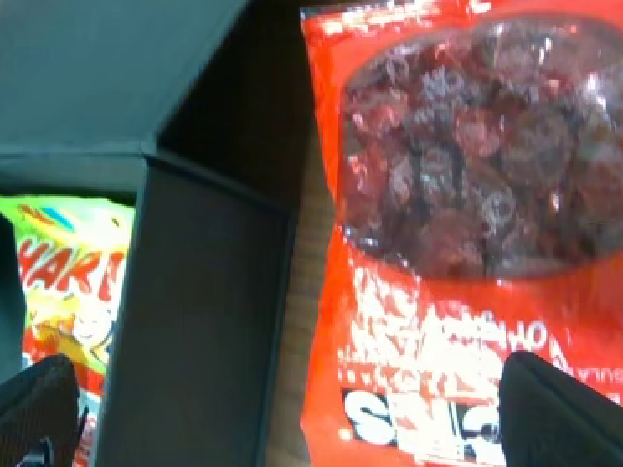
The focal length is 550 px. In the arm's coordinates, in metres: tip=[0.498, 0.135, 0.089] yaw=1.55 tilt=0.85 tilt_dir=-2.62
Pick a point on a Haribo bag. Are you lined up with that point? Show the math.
Haribo bag: at (498, 256)
Where the gripper would land if it went straight down: (409, 379)
Gap right in the image ≈ 0.028 m
Gap up in the image ≈ 0.033 m
Image right, in the arm's axes = (cos(yaw), sin(yaw)) = (cos(1.55), sin(1.55)) = (0.021, 1.000)
Image up, in the arm's axes = (-sin(yaw), cos(yaw)) = (-1.000, 0.021)
Move = gap right × image right + gap up × image up = 0.028 × (0.021, 1.000) + 0.033 × (-1.000, 0.021) = (-0.032, 0.029) m
Goal = tip + move = (0.498, 0.135) + (-0.032, 0.029) = (0.466, 0.164) m
Distance to move = √((-0.032)² + 0.029²) = 0.043 m
Lined up (within 0.02 m)? 0.043 ≥ 0.02, so no
